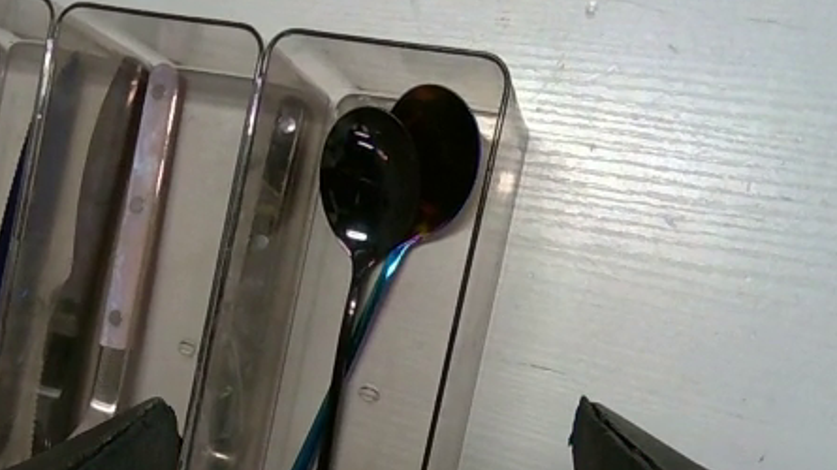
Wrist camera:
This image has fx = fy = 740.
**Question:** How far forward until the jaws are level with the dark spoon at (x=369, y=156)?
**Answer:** roughly 12.4 cm

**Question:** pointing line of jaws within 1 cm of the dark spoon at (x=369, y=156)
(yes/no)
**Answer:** no

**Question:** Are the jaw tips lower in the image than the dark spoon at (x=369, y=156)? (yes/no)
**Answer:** yes

